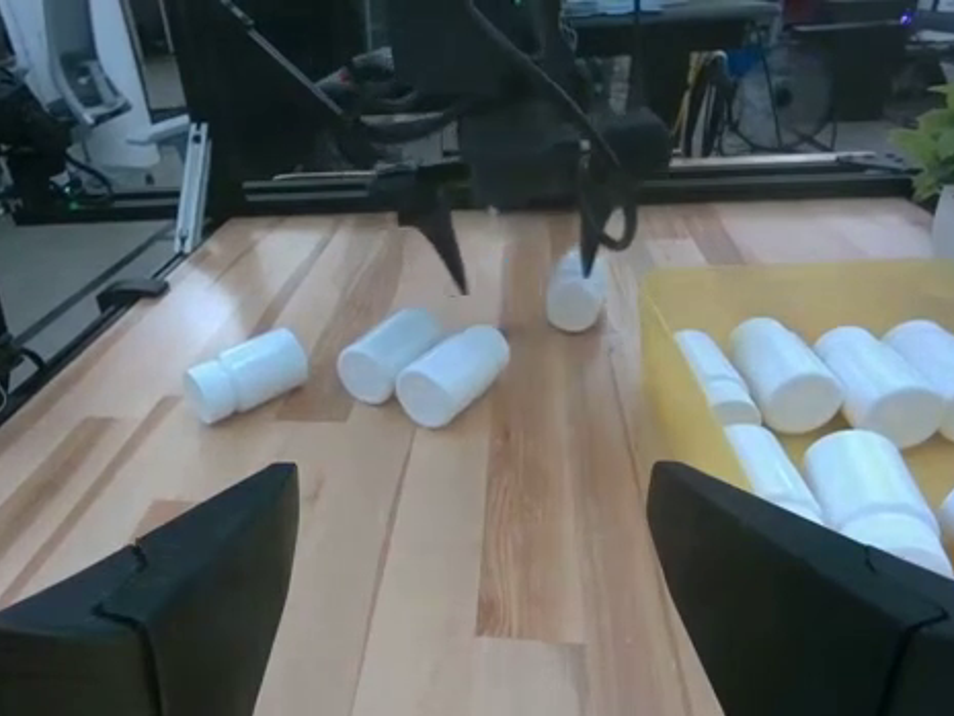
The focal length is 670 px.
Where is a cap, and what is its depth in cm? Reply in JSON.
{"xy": [212, 392], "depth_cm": 39.5}
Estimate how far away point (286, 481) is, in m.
0.10
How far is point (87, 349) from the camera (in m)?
0.51
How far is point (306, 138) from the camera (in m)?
0.79
